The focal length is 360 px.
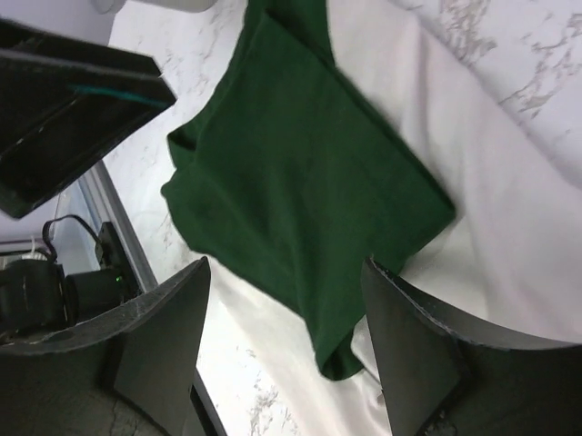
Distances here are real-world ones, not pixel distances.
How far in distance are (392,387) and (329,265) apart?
11.4 centimetres

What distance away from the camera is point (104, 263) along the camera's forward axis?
0.494 metres

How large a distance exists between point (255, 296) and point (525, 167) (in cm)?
21.0

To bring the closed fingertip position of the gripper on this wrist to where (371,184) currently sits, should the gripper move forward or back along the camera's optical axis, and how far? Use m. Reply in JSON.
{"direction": "forward", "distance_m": 0.037}

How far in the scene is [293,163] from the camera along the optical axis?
23.6 centimetres

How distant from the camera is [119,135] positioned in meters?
0.164

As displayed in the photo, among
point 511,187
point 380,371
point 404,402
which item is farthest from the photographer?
point 511,187

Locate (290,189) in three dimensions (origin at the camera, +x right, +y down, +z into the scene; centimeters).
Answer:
(0.1, -2.0, 23.8)

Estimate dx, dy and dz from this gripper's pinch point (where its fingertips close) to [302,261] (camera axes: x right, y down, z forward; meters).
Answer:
(0.010, 0.007, 0.083)

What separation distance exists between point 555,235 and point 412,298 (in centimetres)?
9.1

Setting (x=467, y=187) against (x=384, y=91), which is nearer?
(x=467, y=187)

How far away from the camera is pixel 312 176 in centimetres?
22.5

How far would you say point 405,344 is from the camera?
3.71 inches

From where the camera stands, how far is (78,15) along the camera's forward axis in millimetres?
482

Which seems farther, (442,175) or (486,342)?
(442,175)

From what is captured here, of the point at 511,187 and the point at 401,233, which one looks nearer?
the point at 511,187

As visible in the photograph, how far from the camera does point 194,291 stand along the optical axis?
12.3cm

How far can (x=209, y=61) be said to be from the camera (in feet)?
1.053

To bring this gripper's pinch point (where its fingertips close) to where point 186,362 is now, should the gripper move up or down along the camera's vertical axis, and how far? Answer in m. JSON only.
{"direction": "down", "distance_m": 0.026}

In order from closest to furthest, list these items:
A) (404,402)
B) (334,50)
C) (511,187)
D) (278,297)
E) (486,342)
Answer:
(486,342) < (404,402) < (511,187) < (334,50) < (278,297)

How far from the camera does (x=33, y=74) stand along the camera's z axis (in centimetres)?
13.9

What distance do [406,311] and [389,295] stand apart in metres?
0.015

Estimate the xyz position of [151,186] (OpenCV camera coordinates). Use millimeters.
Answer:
(-162, -38, 416)

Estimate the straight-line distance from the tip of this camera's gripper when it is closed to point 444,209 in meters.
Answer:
0.076

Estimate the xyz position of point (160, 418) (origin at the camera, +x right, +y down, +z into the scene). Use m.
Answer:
(-0.034, 0.052, 0.092)

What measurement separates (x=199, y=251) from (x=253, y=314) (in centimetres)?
7.6

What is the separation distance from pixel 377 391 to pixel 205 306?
12.0 cm
